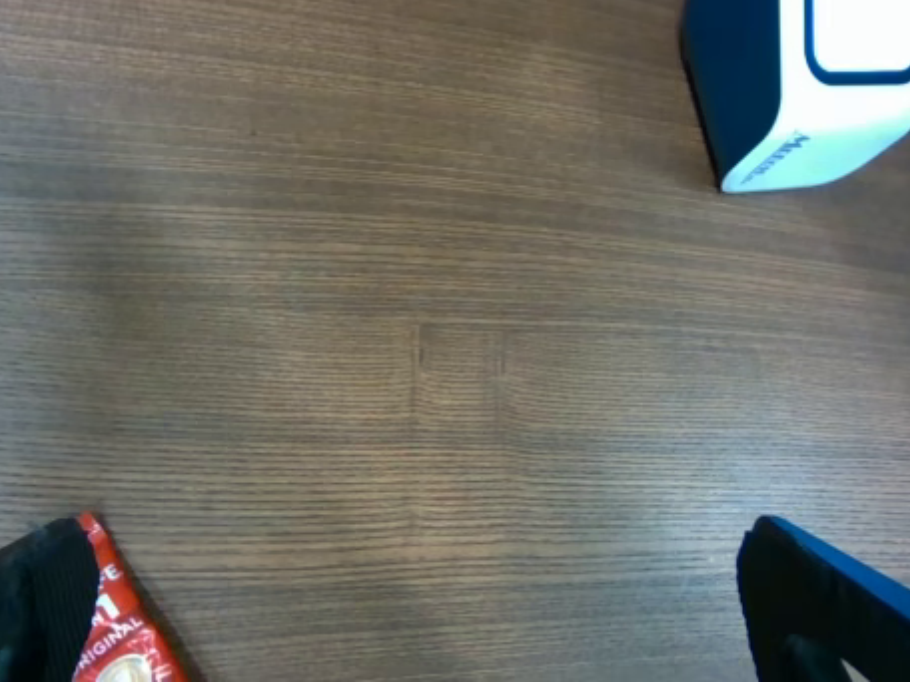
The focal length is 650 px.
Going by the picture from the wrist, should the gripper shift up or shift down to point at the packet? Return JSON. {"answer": "down"}
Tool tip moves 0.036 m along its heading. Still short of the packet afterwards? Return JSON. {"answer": true}
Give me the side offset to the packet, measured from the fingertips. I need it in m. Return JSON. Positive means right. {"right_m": -0.095}
